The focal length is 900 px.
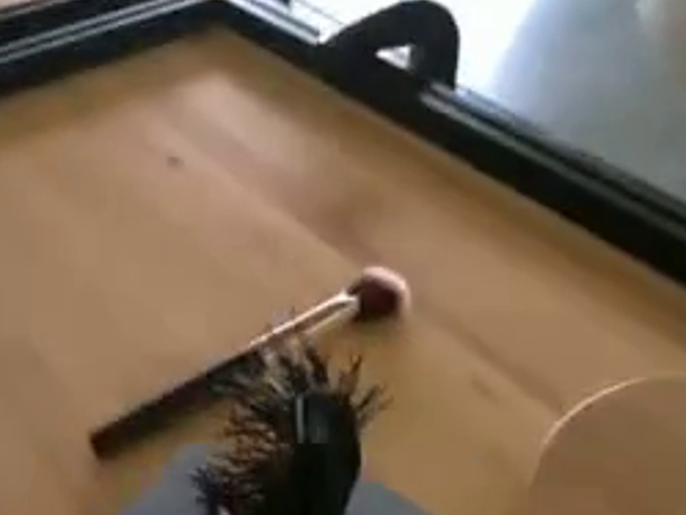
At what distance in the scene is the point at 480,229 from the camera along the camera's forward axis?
16.43 inches

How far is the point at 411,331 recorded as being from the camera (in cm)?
36.1

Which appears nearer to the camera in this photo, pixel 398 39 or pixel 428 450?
pixel 428 450

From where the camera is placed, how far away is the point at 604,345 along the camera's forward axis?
14.26 inches

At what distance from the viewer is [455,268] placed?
39.4cm

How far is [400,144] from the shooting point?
473 millimetres

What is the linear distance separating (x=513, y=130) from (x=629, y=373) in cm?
15.4

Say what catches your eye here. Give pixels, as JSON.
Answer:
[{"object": "dark-bristled brush", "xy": [287, 439]}]

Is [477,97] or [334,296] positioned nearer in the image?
[334,296]

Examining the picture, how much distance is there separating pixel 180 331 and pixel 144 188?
0.104m

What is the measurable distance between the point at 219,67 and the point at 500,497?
0.323 metres

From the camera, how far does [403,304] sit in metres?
0.364

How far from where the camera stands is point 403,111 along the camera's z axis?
1.596 feet

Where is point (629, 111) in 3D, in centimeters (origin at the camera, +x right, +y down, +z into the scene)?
(62.2, -32.0, 217.6)

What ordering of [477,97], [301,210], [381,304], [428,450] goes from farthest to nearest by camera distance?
[477,97], [301,210], [381,304], [428,450]

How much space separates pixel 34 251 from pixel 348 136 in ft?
0.579

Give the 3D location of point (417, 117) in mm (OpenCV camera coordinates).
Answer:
(35, -71, 481)

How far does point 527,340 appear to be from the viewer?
1.187 ft
